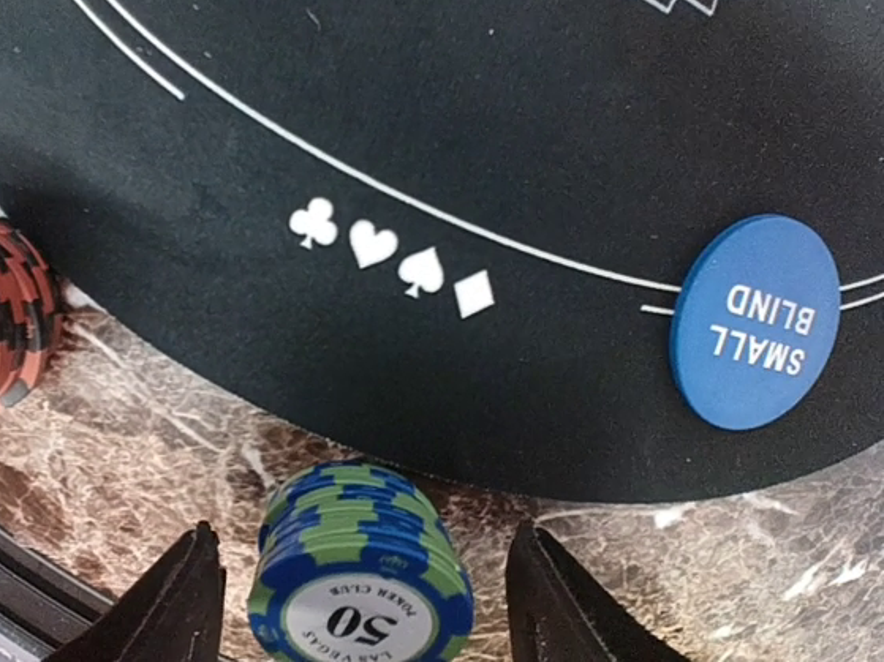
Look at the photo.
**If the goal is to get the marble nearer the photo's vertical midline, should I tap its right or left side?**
left

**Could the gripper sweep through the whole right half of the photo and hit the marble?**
no

